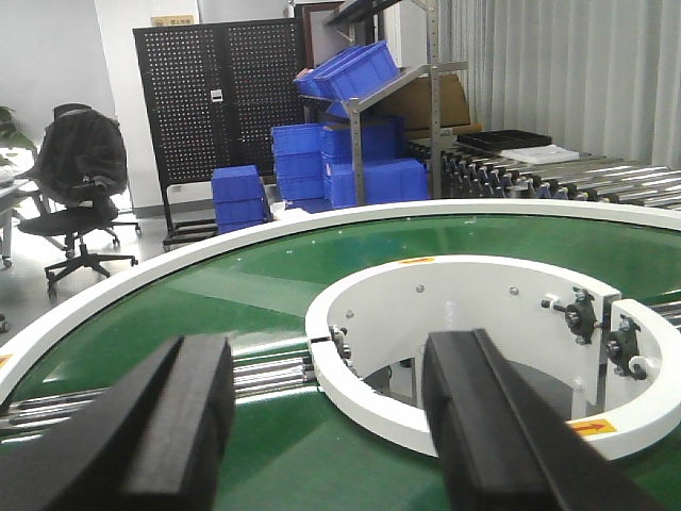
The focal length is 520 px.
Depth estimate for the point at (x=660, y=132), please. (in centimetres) 235.5 cm
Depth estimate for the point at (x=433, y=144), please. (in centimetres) 251.2 cm
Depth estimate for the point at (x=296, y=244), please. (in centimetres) 151.7 cm
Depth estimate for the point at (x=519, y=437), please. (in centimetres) 8.8 cm
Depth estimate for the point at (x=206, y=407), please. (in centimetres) 9.9 cm
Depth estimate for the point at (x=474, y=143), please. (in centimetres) 305.2 cm
